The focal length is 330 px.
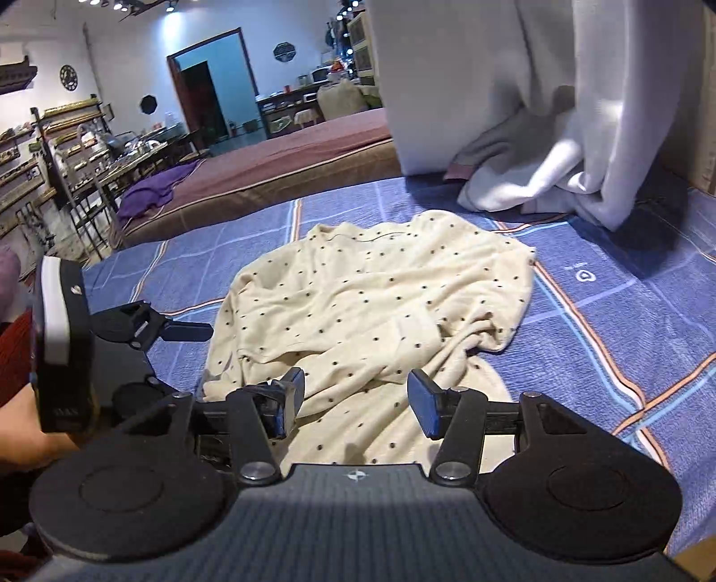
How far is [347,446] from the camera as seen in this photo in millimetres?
234

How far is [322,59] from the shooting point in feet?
13.002

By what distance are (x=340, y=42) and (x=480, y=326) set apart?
396.1cm

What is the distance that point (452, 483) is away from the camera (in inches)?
2.10

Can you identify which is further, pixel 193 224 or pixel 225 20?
pixel 225 20

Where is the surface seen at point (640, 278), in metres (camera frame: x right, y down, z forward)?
(0.345, -0.018, 0.298)

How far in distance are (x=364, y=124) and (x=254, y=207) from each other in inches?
20.84

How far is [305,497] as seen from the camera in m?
0.050

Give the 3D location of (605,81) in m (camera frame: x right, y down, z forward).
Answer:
(0.252, -0.214, 0.215)

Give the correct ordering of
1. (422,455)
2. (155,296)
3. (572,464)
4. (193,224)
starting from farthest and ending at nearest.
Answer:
(193,224), (155,296), (422,455), (572,464)

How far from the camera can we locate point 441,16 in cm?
25.9

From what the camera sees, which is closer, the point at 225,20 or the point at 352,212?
the point at 352,212

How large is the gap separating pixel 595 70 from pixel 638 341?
27.8cm

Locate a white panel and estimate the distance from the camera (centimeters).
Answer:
[430, 90], 36.0 centimeters

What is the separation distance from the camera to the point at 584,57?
218 mm

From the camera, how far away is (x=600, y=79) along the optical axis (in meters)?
0.218

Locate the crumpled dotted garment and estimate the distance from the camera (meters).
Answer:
(372,305), 0.337 meters

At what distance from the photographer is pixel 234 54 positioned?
3.669 meters

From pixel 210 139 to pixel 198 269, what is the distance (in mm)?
4734
